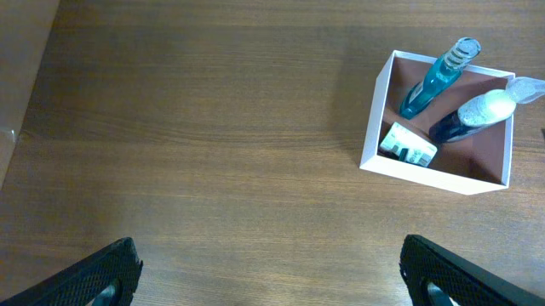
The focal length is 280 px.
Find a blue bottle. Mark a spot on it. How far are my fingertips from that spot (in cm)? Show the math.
Where the fingertips would meet: at (271, 251), depth ≈ 9.5 cm
Blue bottle: at (444, 73), depth ≈ 39.8 cm
Ahead = object depth − fingertip depth = 39.8 − 9.5 = 30.3 cm
Right of the fingertips ≈ 24.8 cm
Down from the fingertips ≈ -15.0 cm
Straight-line distance = √(ahead² + right² + down²) = √(30.3² + 24.8² + (-15.0)²) = 41.9 cm
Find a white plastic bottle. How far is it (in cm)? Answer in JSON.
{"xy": [489, 109], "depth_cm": 39.2}
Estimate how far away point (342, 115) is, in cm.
53.3
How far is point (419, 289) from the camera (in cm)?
8.6
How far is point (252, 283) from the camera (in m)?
0.463
